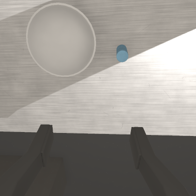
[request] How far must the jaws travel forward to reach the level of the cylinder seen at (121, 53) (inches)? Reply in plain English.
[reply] In the pointing direction, the distance still to close between the jaws and the cylinder seen at (121, 53) is 8.1 in.
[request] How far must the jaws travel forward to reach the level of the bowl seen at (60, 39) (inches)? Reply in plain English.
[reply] In the pointing direction, the distance still to close between the jaws and the bowl seen at (60, 39) is 10.6 in.
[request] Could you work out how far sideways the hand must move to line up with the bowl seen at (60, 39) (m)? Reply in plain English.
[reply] The horizontal offset in the image from the tool tip to the bowl seen at (60, 39) is 0.067 m to the left.
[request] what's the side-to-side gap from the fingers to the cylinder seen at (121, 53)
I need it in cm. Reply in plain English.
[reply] Relative to the jaws, the side-to-side position of the cylinder seen at (121, 53) is 4.9 cm to the right.
